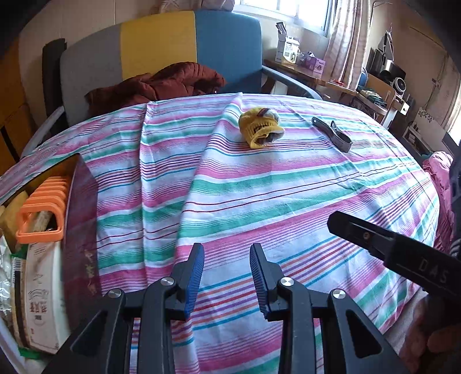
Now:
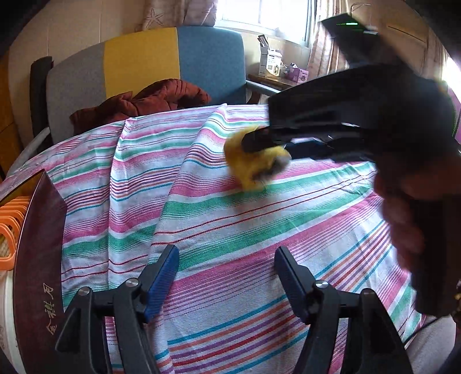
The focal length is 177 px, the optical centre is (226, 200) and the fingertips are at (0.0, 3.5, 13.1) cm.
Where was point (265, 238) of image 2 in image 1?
[267, 218]
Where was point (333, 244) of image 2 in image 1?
[321, 229]
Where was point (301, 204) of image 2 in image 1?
[299, 193]
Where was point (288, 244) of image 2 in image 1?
[285, 224]
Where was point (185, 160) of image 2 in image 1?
[206, 148]
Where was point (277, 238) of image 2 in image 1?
[276, 218]
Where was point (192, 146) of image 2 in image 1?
[212, 136]
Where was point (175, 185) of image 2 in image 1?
[198, 167]
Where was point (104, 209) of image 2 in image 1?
[136, 188]
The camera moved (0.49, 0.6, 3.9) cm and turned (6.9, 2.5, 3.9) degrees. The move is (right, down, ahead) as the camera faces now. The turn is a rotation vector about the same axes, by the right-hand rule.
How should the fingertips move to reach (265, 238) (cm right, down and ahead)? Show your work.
Match in image 1: (267, 218)
Lens distortion: small
Without the rotation = (267, 218) rotated by (-6.9, -2.5, -3.9) degrees = (261, 237)
Shift in x = 261 - 265 = -4 px, too small to triangulate
Estimated depth ≈ 13.1 cm
Right of the camera = (x - centre x) · depth / focal length = (265 - 226) · 13.1 / 177 = 2.9 cm
Down from the camera = (y - centre y) · depth / focal length = (238 - 200) · 13.1 / 177 = 2.8 cm
Offset = (right, down, depth) - fingertips = (2.9, 2.8, 13.1) - (0.0, 3.5, 13.1) = (2.9, -0.7, 0.0) cm
Is that point where the fingertips would close? maybe
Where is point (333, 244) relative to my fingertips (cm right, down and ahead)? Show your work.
Match in image 1: (321, 229)
Lens distortion: too large to triangulate
Estimated depth ≈ 12.8 cm
Right of the camera ≈ 9.2 cm
Down from the camera ≈ 3.8 cm
Offset = (right, down, depth) - fingertips = (9.2, 3.8, 12.8) - (0.0, 3.5, 13.1) = (9.2, 0.3, -0.3) cm
Is that point where the fingertips would close? no
